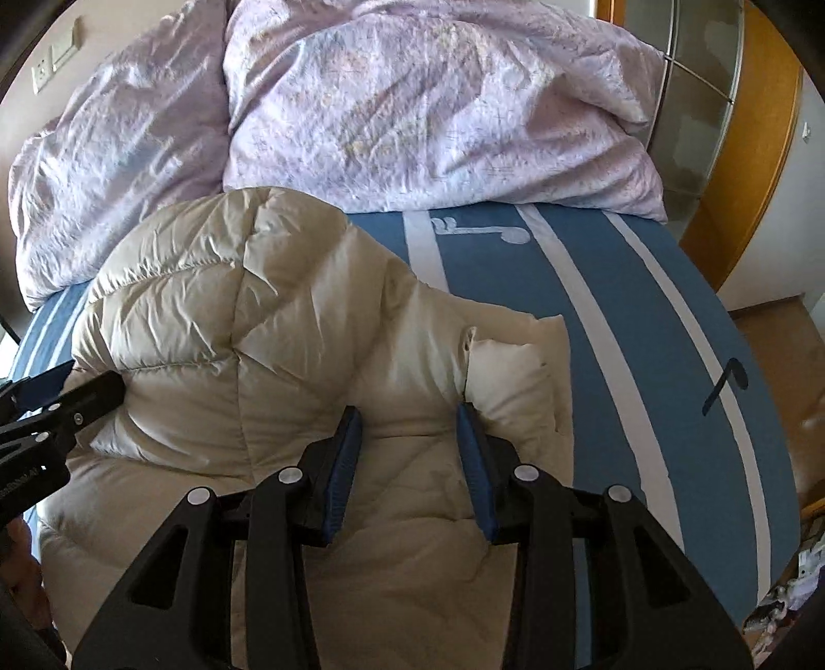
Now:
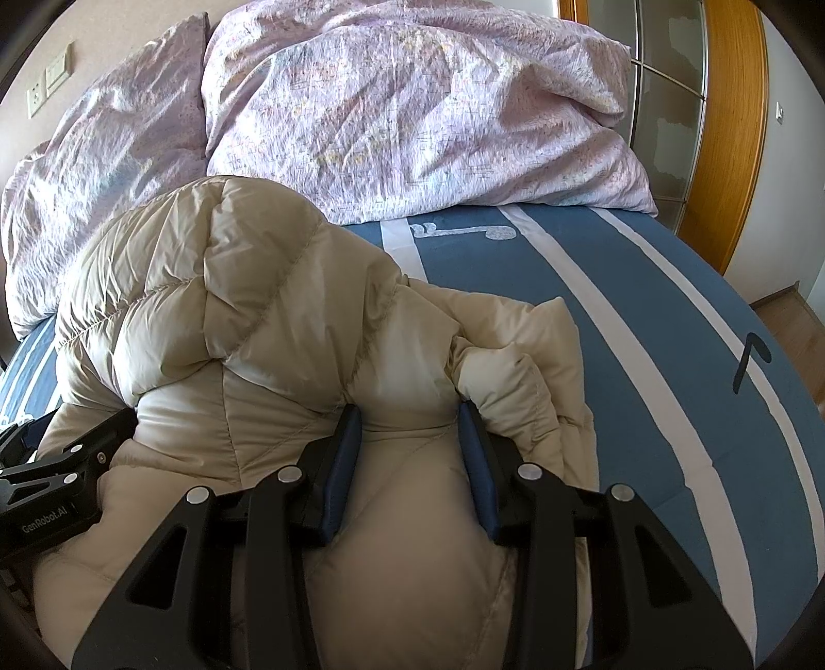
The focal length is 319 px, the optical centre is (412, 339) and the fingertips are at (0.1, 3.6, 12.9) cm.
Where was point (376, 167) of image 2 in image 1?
[402, 161]
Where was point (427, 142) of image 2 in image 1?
[454, 141]
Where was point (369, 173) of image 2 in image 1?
[395, 165]
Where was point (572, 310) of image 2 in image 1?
[570, 320]
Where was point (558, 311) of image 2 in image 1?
[556, 325]
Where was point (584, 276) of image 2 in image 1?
[585, 286]
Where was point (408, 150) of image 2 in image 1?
[434, 147]
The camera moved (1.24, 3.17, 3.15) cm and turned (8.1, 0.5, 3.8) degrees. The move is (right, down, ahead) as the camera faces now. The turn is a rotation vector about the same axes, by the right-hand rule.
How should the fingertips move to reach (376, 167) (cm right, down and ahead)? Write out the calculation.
Same point in image 1: (402, 161)
Lens distortion: noticeable, but triangulation still works here
Corrected for the turn = (402, 161) rotated by (-8.1, -0.5, -3.8) degrees = (390, 217)
Disparity in y = 217 − 167 = 50 px
Pixels from centre = 217 − 339 = -122 px
Depth = (focal length × move down − pixels from centre × move ahead) ÷ disparity = (319 × 3.17 − (-122) × 3.15) ÷ 50 = (1011.23 − (-384.3)) ÷ 50 = 1395.53 ÷ 50 = 27.9 cm
Right of the camera ≈ -3.6 cm
Down from the camera ≈ -16.9 cm
From the fingertips = (right, down, depth) − fingertips = (-3.6, -16.9, 27.9) − (0.1, 3.6, 12.9) = (-3.7, -20.5, 15.0) cm
Between the fingers? no
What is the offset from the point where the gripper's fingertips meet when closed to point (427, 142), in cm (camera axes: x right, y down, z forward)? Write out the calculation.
Same point in image 1: (454, 141)
Lens distortion: noticeable, but triangulation still works here
Corrected for the turn = (454, 141) rotated by (-8.1, -0.5, -3.8) degrees = (437, 197)
Disparity in y = 197 − 142 = 55 px
Pixels from centre = 197 − 339 = -142 px
Depth = (focal length × move down − pixels from centre × move ahead) ÷ disparity = (319 × 3.17 − (-142) × 3.15) ÷ 55 = (1011.23 − (-447.3)) ÷ 55 = 1458.53 ÷ 55 = 26.5 cm
Right of the camera ≈ 1.4 cm
Down from the camera ≈ -19.0 cm
From the fingertips = (right, down, depth) − fingertips = (1.4, -19.0, 26.5) − (0.1, 3.6, 12.9) = (1.3, -22.6, 13.6) cm
Between the fingers? no
